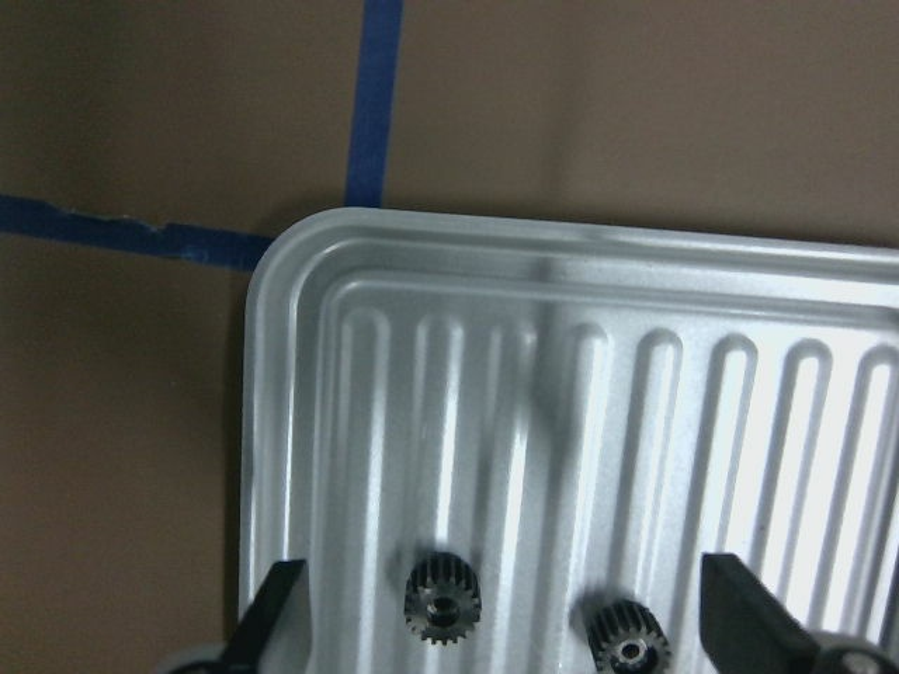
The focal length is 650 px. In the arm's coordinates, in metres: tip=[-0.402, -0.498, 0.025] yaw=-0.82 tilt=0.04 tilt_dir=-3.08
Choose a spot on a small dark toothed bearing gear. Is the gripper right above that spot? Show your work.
Small dark toothed bearing gear: pixel (441, 586)
Spot straight below the gripper: (497, 528)
Error right in the picture ≈ -0.015 m
Error up in the picture ≈ -0.012 m
Picture right, in the arm's axes = (cos(yaw), sin(yaw)) = (cos(-0.82), sin(-0.82)) = (0.682, -0.731)
Picture up, in the arm's axes = (-sin(yaw), cos(yaw)) = (0.731, 0.682)
Move = error right × picture right + error up × picture up = -0.015 × (0.682, -0.731) + (-0.012) × (0.731, 0.682) = (-0.019, 0.003) m
Goal = tip + move = (-0.402, -0.498) + (-0.019, 0.003) = (-0.421, -0.495) m
Length of the move = √((-0.019)² + 0.003²) = 0.019 m
Lined up (within 0.02 m)? 0.019 < 0.02, so yes
